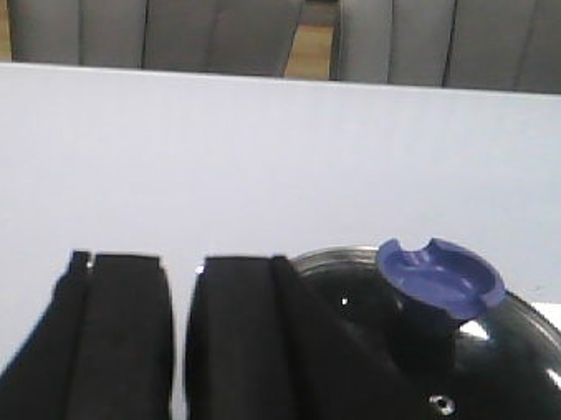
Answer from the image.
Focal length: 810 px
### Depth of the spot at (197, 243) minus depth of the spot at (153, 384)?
about 55.5 centimetres

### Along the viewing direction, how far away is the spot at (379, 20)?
about 135.2 centimetres

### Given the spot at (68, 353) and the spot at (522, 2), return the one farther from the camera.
the spot at (522, 2)

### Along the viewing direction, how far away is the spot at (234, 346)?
about 9.8 centimetres

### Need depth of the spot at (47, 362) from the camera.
about 8.9 centimetres

